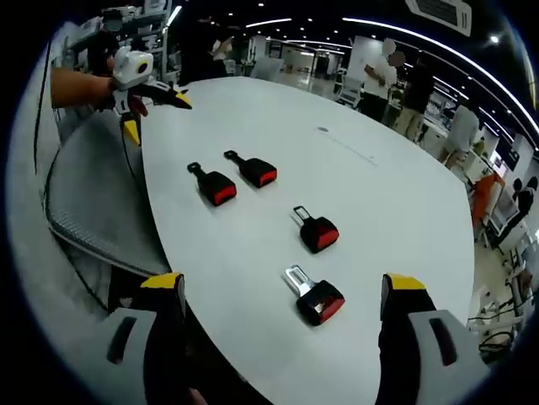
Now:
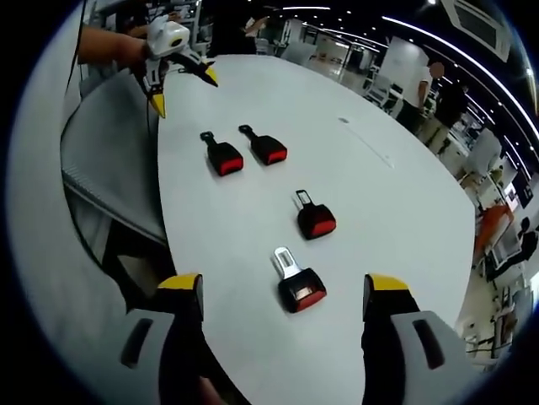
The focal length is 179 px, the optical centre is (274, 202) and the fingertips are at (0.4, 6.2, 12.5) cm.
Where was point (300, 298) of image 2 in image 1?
[321, 311]
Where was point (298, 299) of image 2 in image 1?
[320, 311]
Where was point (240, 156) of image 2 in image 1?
[232, 183]
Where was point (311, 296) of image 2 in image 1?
[331, 306]
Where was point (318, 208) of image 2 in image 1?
[319, 221]
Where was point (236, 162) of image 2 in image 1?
[229, 189]
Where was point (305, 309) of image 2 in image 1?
[327, 319]
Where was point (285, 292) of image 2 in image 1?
[305, 307]
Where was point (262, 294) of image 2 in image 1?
[282, 314]
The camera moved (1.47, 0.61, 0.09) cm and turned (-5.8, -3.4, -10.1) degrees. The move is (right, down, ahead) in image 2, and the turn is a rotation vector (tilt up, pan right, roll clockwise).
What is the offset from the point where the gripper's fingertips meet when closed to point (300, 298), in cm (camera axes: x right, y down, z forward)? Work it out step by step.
In image 1: (321, 311)
Lens distortion: too large to triangulate
Depth ≈ 19.2 cm
Right of the camera ≈ 3.0 cm
Down from the camera ≈ 11.7 cm
From the fingertips = (right, down, depth) − fingertips = (3.0, 11.7, 19.2) − (0.4, 6.2, 12.5) = (2.6, 5.5, 6.7) cm
Between the fingers? no
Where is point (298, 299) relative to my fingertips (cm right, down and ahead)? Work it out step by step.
In image 1: (320, 311)
Lens distortion: too large to triangulate
Depth ≈ 19.1 cm
Right of the camera ≈ 2.8 cm
Down from the camera ≈ 11.6 cm
From the fingertips = (right, down, depth) − fingertips = (2.8, 11.6, 19.1) − (0.4, 6.2, 12.5) = (2.4, 5.4, 6.6) cm
Between the fingers? no
